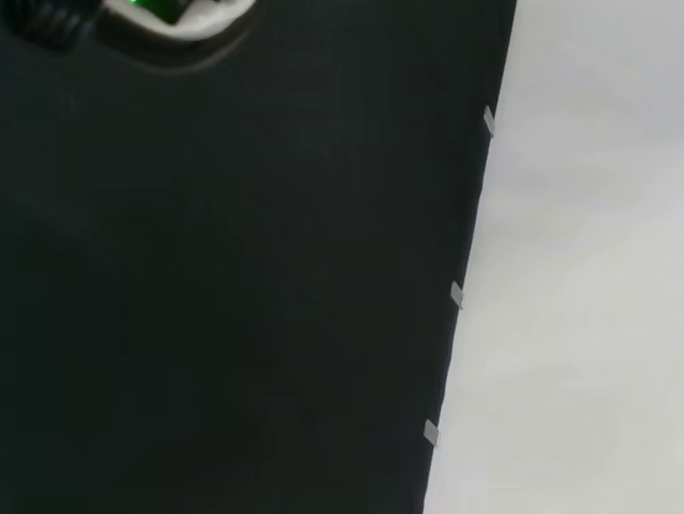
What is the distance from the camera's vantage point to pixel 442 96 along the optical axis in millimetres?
841

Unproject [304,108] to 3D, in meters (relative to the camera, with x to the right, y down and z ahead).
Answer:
(-0.029, -0.114, 0.575)

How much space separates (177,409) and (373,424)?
288mm

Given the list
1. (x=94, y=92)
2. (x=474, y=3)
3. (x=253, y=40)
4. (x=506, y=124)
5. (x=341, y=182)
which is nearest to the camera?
(x=94, y=92)

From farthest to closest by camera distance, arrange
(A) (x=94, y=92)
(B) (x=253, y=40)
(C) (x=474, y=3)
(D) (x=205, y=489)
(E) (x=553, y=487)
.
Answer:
1. (C) (x=474, y=3)
2. (E) (x=553, y=487)
3. (B) (x=253, y=40)
4. (D) (x=205, y=489)
5. (A) (x=94, y=92)

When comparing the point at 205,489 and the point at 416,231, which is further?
the point at 416,231

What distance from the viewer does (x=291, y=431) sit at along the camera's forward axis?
56.9cm

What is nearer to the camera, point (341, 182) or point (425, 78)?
point (341, 182)

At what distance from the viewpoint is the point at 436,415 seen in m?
0.85

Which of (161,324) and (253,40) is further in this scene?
(253,40)

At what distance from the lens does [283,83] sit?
54.7 cm

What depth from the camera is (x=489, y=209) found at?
0.96m

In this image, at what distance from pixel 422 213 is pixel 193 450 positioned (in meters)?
0.41

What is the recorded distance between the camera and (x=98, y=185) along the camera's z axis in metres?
0.39

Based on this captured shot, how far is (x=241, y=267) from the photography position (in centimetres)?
50.5

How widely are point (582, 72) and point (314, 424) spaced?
24.43 inches

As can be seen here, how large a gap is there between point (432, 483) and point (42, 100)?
0.62m

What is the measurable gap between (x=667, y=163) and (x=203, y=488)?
0.64m

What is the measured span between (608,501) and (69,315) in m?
0.57

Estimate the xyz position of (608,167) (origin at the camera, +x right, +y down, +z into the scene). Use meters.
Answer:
(0.312, -0.105, 0.896)

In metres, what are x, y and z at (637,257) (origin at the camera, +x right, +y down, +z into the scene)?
(0.321, 0.001, 0.829)

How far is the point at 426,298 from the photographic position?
2.677 ft

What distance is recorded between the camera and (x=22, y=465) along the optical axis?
35.3 cm
